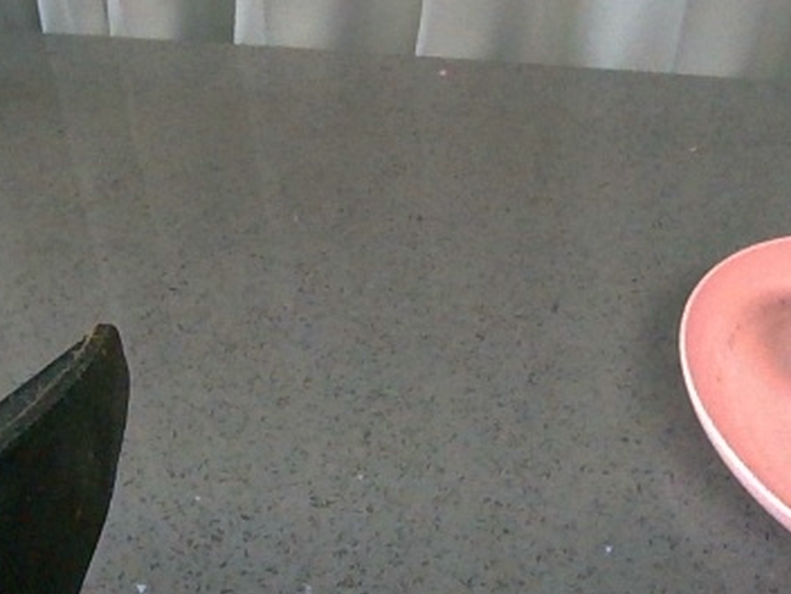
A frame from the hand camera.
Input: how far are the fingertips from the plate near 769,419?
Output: Something like 354 millimetres.
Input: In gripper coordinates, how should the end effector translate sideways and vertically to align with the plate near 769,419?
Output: You'd move 161 millimetres right and 229 millimetres down.
